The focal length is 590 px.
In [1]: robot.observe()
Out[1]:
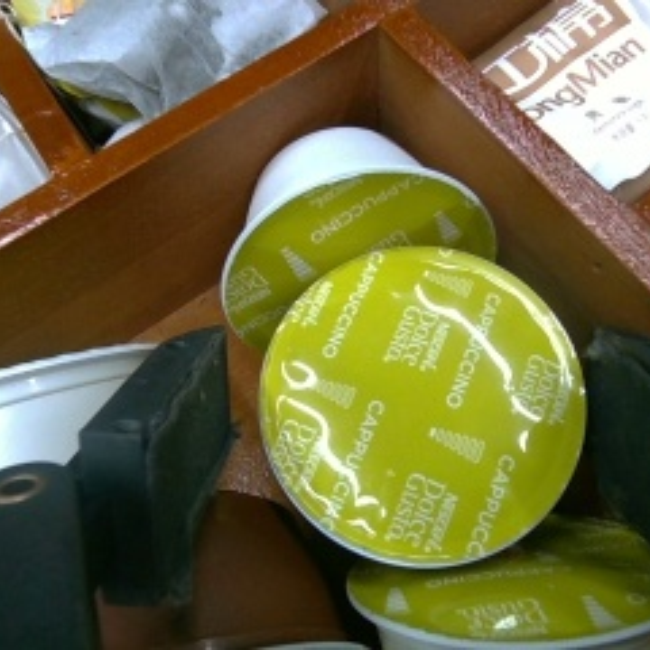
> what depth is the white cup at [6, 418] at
8.9 cm
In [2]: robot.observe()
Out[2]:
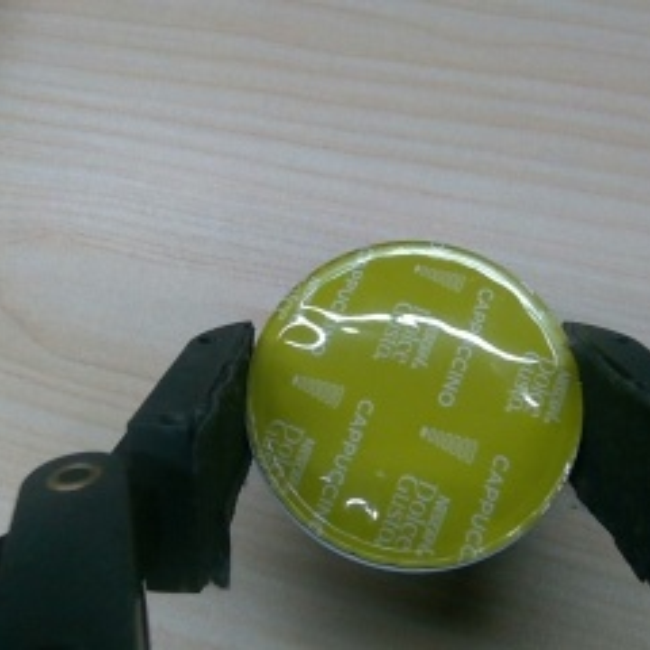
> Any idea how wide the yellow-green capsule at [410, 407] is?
4.9 cm
